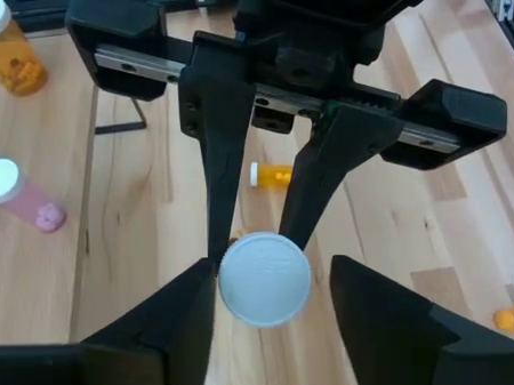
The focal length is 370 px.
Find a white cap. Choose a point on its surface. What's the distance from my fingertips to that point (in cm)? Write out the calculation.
Where the fingertips would meet: at (273, 273), depth ~ 11.0 cm
White cap: at (264, 278), depth ~ 9.9 cm
Ahead = object depth - fingertip depth = 9.9 - 11.0 = -1.1 cm
Right of the fingertips ~ -0.3 cm
Down from the fingertips ~ -0.1 cm
Straight-line distance = sqrt(ahead**2 + right**2 + down**2) = sqrt((-1.1)**2 + (-0.3)**2 + (-0.1)**2) = 1.1 cm
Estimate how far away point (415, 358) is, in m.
0.064
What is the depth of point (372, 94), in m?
0.159
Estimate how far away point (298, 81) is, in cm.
15.0
